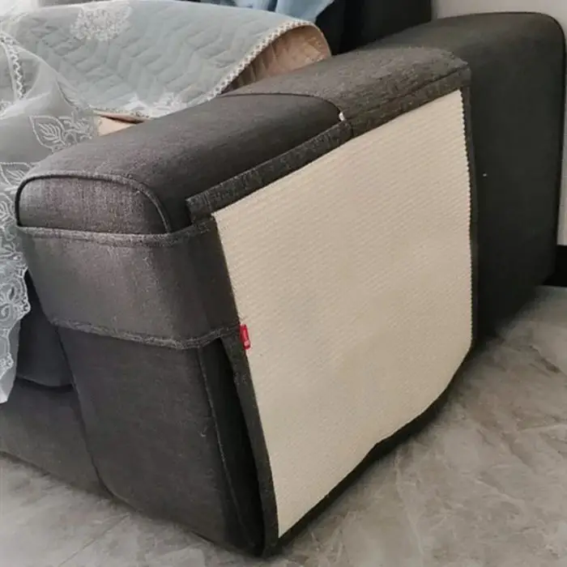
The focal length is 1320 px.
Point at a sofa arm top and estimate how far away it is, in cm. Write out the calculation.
Location: (230, 142)
Endpoints: (19, 216), (460, 61)
Size in pixels = sqrt((460 - 19)**2 + (216 - 61)**2) = 467 px
Physical size ~ 53.9 cm
Depth = focal length * physical size / size in pixels = 1320 * 53.9 / 467 = 152.4 cm
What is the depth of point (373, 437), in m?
1.76
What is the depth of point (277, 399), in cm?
156.9
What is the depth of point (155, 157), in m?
1.45
